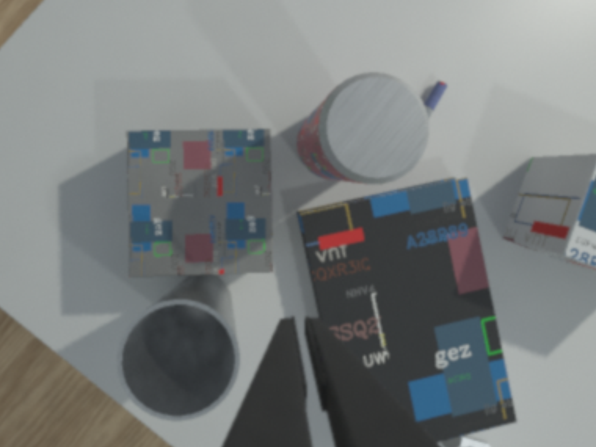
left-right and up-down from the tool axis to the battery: Right by 141 millimeters / up by 107 millimeters
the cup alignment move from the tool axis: Left by 76 millimeters / down by 100 millimeters
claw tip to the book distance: 245 millimeters
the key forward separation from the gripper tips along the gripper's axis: 220 millimeters
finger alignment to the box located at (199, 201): Left by 60 millimeters / up by 20 millimeters
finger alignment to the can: Right by 48 millimeters / up by 67 millimeters
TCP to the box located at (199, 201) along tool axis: 170 millimeters
